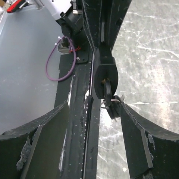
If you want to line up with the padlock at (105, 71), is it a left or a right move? Confirmed: right.
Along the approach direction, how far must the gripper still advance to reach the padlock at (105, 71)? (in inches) Around 1.6 inches to go.
